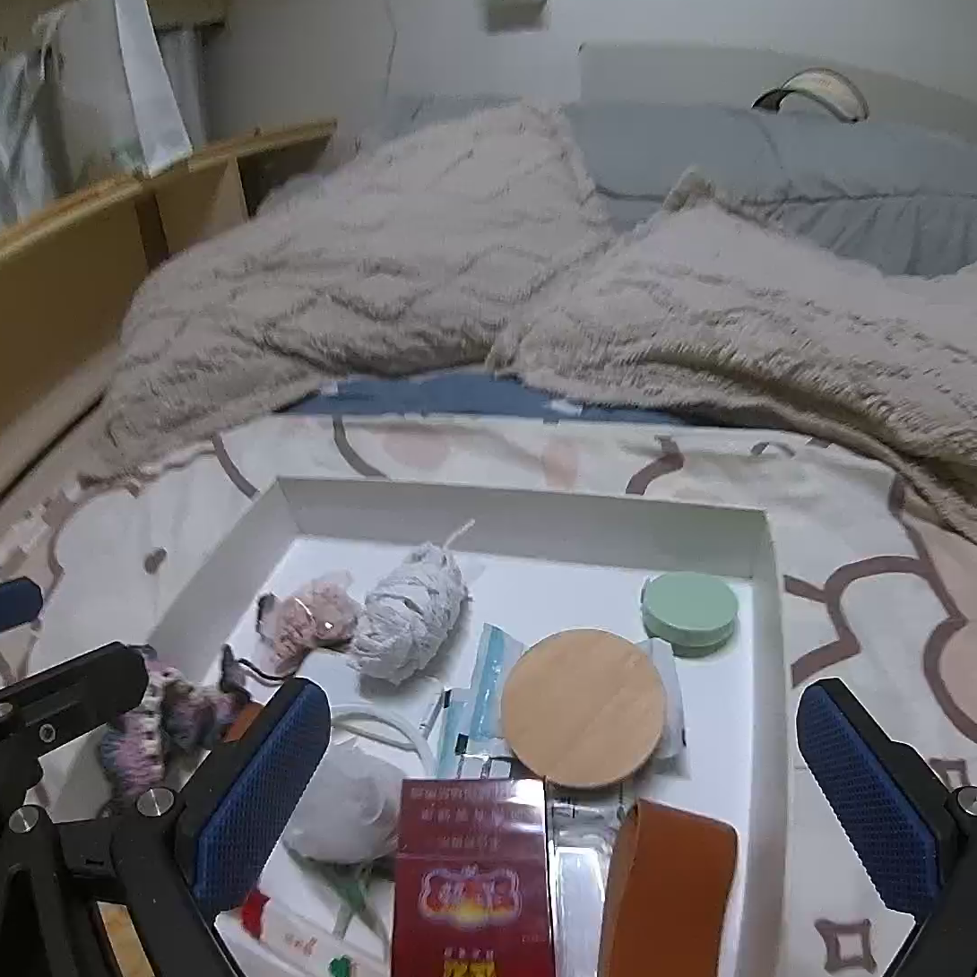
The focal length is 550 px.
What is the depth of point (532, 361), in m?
0.481
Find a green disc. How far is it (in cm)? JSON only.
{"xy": [689, 614], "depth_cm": 27.3}
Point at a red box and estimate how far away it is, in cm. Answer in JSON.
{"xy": [472, 886], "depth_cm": 15.7}
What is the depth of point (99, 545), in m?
0.344
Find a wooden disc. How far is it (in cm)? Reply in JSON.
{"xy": [584, 715], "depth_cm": 21.0}
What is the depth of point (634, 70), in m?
0.777
